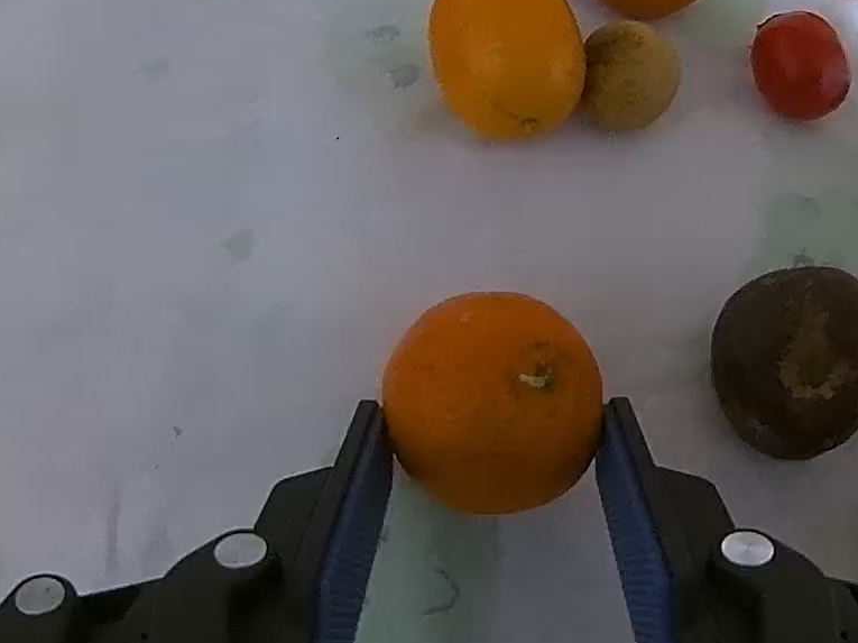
breadth of the orange located at (490,385) - 4cm
the yellow-green fruit located at (634,66)/the orange located at (490,385) farther from lens - the yellow-green fruit
3D dist the yellow-green fruit located at (634,66) to the red fruit located at (795,56) - 5cm
